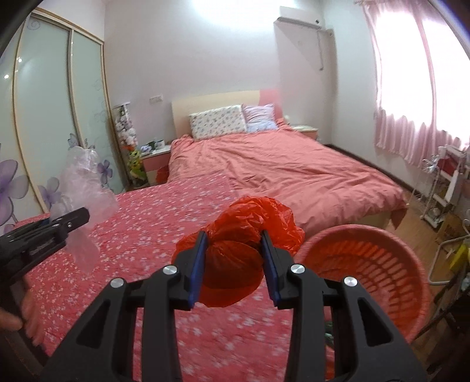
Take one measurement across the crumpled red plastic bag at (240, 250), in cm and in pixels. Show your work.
Actual size ≈ 5.1 cm
Endpoints: (215, 219), (263, 278)
Size in pixels = √((263 − 215)² + (278 − 219)²) = 76 px
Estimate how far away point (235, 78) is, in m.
2.130
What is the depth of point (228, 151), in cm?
163.5
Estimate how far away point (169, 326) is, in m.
0.045
